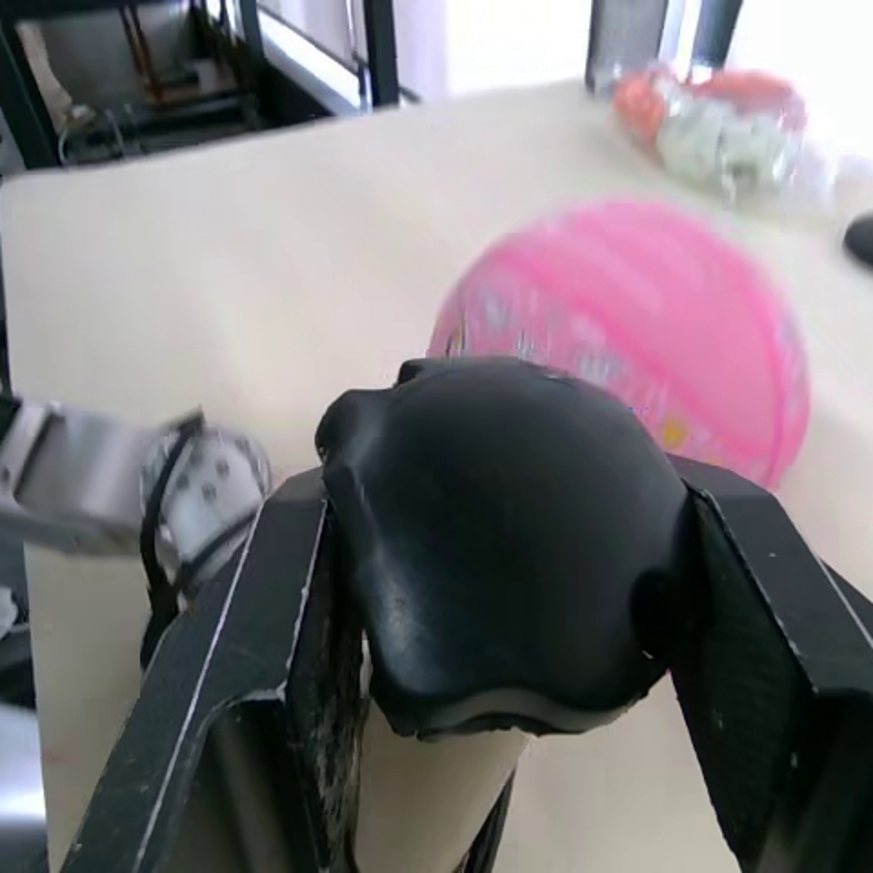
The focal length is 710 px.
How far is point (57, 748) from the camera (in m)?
0.306
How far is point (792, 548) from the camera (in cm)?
6.8
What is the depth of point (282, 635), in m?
0.061
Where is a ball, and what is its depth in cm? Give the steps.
Pixel: (632, 299)
Edges: (483, 254), (808, 386)
Apparent size = √((808 - 483)² + (386 - 254)²) = 351 px
True size ≈ 14.9 cm
Distance from the camera = focal length × true size / apparent size = 710 × 14.9 / 351 = 30.1 cm
